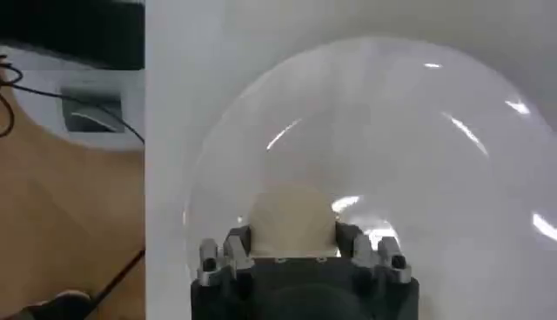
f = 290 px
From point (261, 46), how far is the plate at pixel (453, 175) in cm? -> 19.9
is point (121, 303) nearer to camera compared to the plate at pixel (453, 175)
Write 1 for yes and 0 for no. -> 0
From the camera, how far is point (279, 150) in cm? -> 23.8
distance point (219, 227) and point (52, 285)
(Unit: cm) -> 122.7
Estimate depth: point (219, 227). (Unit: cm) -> 23.9
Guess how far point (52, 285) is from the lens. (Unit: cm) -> 106.3
